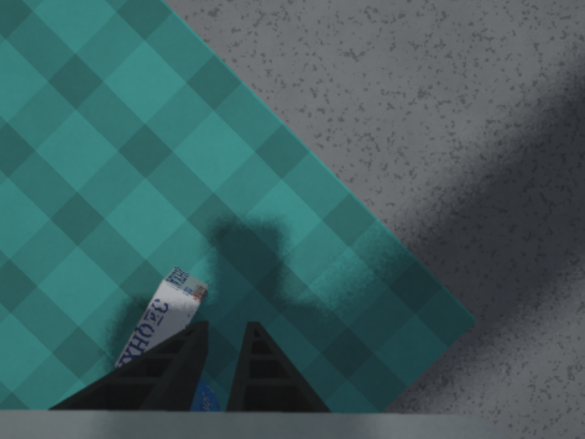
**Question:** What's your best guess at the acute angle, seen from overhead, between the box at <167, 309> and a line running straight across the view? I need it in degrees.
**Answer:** 60

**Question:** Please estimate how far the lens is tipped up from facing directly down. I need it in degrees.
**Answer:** 8

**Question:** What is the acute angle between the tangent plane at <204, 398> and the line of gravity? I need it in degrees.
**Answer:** 2

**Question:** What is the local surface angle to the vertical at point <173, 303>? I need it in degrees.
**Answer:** 90

